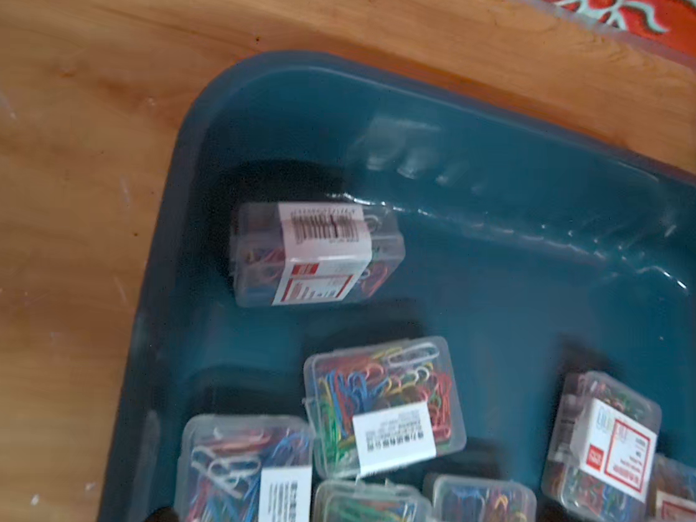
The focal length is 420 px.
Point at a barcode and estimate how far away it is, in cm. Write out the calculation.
Pixel: (330, 225)
Edge pixels: (294, 228), (357, 226)
Size in the image = sqrt((357 - 294)**2 + (228 - 226)**2) = 63 px
True size ~ 2.6 cm
Distance = focal length * true size / size in the image = 420 * 2.6 / 63 = 17.3 cm
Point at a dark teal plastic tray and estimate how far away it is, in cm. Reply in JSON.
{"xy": [583, 259], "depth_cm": 27.4}
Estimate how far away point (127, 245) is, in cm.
19.1
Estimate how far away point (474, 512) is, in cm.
19.2
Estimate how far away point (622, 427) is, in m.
0.225
